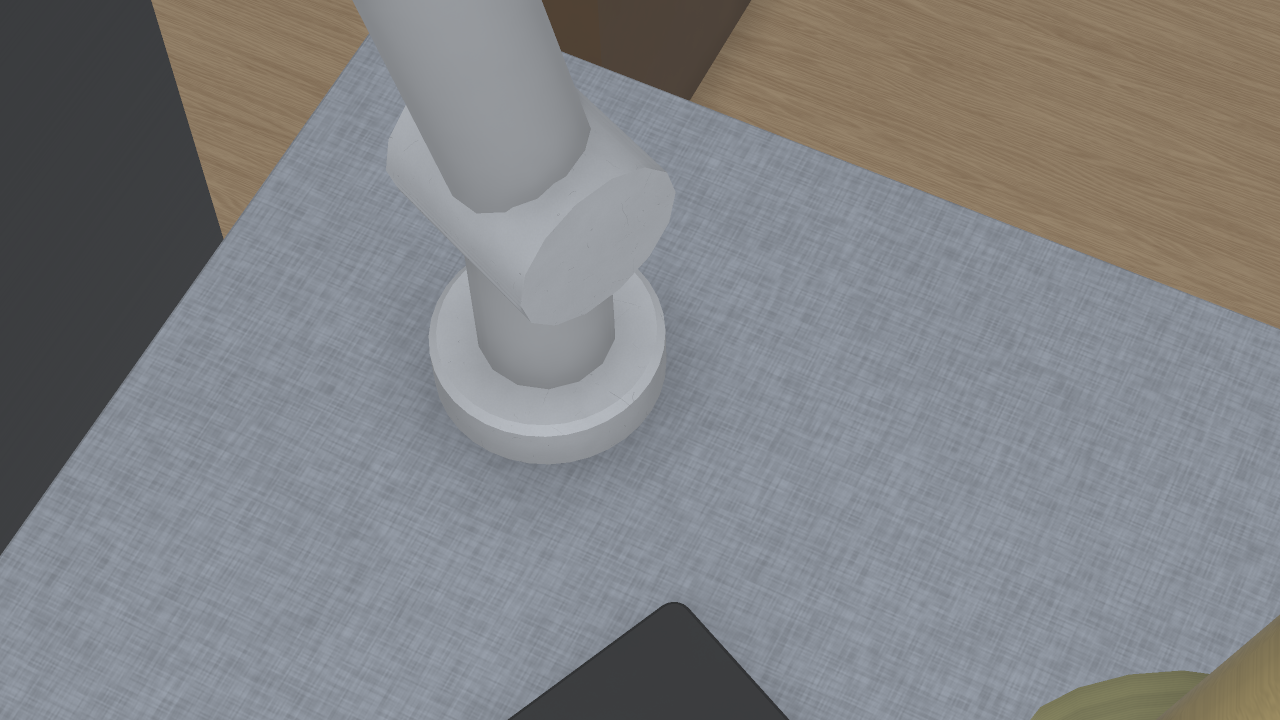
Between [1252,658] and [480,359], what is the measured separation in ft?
2.27

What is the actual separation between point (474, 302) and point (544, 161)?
14.8 cm

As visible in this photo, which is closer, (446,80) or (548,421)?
(446,80)

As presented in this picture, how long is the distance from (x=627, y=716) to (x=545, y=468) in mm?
141

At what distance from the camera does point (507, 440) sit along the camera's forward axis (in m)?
1.18

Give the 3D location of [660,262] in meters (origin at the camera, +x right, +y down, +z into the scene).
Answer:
(0.010, -0.049, 1.260)

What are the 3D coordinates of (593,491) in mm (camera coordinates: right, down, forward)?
(-22, 63, 1192)

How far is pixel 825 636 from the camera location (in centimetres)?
115.0

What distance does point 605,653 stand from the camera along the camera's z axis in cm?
113.5

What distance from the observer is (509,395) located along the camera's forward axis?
1181 millimetres

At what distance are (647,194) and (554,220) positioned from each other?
0.05 metres

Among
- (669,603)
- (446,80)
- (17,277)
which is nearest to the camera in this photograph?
(446,80)

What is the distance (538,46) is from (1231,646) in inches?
17.24

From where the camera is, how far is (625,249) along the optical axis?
1093 millimetres

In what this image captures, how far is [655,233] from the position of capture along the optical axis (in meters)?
1.10

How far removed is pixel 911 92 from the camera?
245.1 centimetres

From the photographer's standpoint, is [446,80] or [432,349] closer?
[446,80]

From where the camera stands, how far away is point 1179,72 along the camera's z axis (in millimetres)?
2455

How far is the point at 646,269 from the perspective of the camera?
1.26 meters

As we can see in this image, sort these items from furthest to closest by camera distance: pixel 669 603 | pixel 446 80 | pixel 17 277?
pixel 17 277, pixel 669 603, pixel 446 80

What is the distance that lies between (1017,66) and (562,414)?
4.560 feet

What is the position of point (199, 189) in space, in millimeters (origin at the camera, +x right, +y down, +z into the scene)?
(-298, -115, 1679)

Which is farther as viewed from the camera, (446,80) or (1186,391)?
(1186,391)
